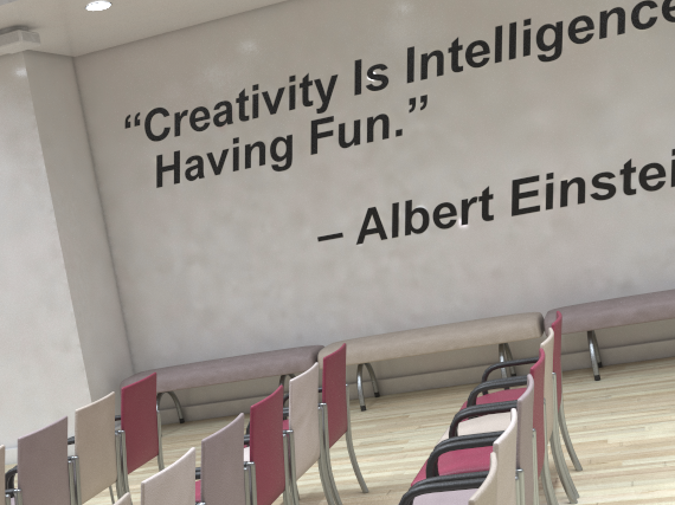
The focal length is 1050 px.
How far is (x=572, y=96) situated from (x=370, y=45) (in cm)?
173

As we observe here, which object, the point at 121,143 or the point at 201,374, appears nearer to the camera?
the point at 201,374

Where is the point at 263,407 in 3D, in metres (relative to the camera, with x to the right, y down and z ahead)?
(-0.34, 0.70, 4.77)

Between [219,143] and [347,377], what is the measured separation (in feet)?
7.75

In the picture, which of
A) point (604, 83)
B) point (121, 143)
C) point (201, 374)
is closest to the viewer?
point (604, 83)

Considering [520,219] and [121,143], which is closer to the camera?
[520,219]

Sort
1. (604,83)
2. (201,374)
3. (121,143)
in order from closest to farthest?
(604,83)
(201,374)
(121,143)

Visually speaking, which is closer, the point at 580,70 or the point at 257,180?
the point at 580,70

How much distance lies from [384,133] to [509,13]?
1.42 metres

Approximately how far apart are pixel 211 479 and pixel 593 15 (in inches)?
221

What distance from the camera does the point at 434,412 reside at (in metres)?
8.06

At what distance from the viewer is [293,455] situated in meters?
5.21

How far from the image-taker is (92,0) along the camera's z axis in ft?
24.7

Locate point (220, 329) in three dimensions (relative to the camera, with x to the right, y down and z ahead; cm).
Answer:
(-106, 70, 951)

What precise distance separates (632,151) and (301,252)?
2890mm

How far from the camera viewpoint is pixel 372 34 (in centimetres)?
887

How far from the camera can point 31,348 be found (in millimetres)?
9087

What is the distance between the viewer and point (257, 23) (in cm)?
913

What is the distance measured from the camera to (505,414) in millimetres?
5332

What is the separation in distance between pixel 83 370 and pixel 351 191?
2.77 m

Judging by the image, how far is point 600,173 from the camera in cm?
849

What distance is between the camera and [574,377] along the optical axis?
328 inches

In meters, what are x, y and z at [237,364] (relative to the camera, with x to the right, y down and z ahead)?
(-0.85, 0.95, 8.91)
